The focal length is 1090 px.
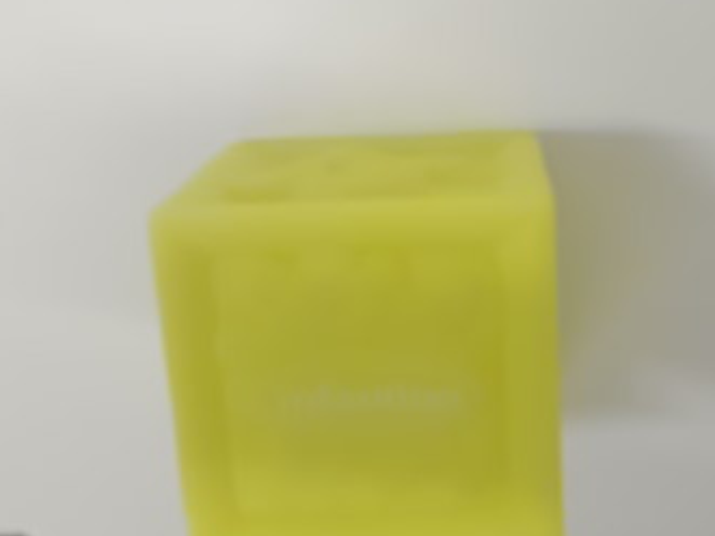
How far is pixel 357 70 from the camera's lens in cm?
19.1

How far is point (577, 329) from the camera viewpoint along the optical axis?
0.200 m

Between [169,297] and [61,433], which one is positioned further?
[61,433]

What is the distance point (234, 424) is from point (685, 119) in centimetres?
9.4

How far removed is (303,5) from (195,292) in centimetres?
6.0

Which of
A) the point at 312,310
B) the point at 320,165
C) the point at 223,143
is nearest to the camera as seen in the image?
the point at 312,310

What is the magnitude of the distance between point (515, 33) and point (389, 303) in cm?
6.1

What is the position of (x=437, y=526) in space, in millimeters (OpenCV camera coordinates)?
(12, 38, 159)

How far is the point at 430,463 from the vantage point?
0.517 ft

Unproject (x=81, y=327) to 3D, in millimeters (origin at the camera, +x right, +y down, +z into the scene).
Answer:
(-50, 11, 209)

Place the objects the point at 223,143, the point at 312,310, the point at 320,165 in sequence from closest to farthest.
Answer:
the point at 312,310, the point at 320,165, the point at 223,143

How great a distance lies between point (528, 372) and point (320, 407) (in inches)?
1.18

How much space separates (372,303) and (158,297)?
0.097ft

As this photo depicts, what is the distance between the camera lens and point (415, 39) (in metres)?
0.188

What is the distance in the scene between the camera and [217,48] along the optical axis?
19.2 cm

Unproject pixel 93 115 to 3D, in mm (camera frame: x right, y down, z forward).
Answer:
(-45, -26, 197)

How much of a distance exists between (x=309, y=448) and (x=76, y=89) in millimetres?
79

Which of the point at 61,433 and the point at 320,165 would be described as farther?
the point at 61,433

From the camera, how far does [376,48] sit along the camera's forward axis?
7.45 inches

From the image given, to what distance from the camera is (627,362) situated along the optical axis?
20.1cm

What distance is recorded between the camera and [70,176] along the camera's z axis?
0.201 m

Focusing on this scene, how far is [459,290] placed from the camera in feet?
0.494

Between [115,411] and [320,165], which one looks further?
[115,411]
